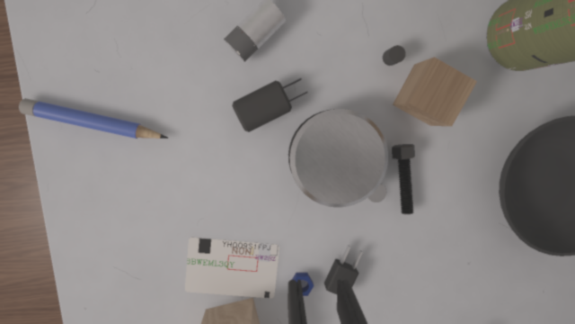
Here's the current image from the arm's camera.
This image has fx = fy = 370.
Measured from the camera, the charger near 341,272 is 345 millimetres away.
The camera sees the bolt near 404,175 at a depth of 341 millimetres.
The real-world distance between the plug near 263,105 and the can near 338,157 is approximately 78 millimetres.
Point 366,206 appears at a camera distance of 357 millimetres.
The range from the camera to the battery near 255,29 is 308 millimetres.
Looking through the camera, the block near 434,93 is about 306 millimetres away.
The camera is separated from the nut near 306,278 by 352 millimetres.
